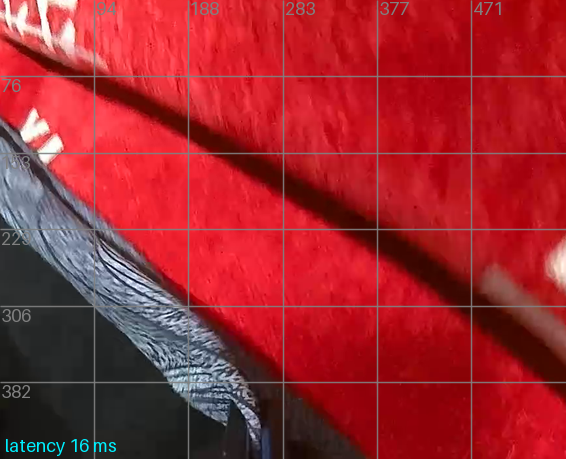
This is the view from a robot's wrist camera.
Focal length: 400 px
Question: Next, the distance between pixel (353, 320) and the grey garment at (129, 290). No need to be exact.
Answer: 10 centimeters

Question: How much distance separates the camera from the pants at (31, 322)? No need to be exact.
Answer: 17 centimeters

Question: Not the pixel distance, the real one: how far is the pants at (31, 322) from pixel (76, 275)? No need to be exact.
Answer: 4 centimeters

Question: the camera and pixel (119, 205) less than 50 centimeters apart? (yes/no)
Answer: Yes

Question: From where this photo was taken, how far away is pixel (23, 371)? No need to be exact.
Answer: 16 centimeters

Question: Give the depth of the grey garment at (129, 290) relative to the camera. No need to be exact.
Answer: 16 centimeters

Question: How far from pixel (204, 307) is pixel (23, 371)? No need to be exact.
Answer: 10 centimeters

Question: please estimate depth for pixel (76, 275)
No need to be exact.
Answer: 18 centimeters

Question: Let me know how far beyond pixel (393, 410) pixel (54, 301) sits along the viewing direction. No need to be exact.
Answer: 3 centimeters

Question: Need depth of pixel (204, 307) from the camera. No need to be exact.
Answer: 17 centimeters

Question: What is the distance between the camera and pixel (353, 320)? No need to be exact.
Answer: 16 centimeters

